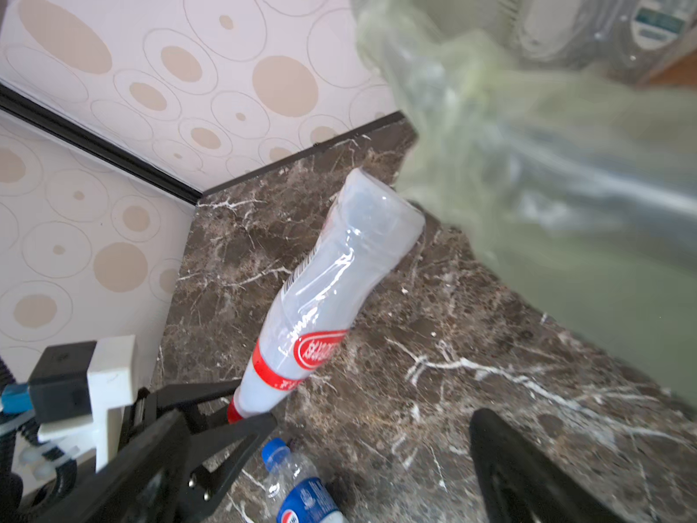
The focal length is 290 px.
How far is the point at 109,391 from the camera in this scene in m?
0.155

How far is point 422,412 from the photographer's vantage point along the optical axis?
305 millimetres

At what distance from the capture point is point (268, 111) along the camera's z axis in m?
0.499

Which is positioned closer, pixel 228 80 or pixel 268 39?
pixel 268 39

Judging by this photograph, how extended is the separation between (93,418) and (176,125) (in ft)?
1.773

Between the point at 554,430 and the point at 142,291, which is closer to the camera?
the point at 554,430

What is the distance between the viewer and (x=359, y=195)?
0.512 feet

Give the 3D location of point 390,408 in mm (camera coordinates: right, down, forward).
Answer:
(45, 149, 324)

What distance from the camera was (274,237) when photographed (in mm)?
512

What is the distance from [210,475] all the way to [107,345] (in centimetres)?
11.8

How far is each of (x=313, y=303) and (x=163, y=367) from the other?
1.922ft

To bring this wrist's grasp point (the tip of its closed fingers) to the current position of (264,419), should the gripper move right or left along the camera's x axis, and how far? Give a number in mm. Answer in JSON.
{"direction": "left", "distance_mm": 57}

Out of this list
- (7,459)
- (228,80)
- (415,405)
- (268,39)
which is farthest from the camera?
(228,80)

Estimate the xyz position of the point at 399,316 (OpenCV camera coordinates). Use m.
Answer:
(0.059, 0.060, 0.348)

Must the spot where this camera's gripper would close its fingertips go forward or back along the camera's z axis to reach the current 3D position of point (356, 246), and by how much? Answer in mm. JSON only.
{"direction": "forward", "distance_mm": 67}

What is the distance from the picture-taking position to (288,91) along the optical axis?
46.0cm

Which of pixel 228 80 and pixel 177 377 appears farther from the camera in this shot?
pixel 177 377

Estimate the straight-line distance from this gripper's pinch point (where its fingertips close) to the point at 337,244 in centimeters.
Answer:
9.1

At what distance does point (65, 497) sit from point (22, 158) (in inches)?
24.44

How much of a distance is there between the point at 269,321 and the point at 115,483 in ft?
0.412

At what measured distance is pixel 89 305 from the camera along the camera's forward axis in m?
0.567

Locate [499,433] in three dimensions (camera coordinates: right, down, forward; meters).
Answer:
(0.040, 0.043, 0.082)

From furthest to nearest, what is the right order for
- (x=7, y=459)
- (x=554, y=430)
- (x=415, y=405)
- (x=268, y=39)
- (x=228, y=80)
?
(x=228, y=80) > (x=268, y=39) > (x=415, y=405) > (x=554, y=430) > (x=7, y=459)

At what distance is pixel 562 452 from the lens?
0.801ft

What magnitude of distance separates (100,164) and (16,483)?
2.111 feet

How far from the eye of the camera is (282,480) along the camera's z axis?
332 millimetres

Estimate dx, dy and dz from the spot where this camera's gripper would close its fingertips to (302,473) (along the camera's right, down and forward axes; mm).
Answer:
(-45, 176, 237)
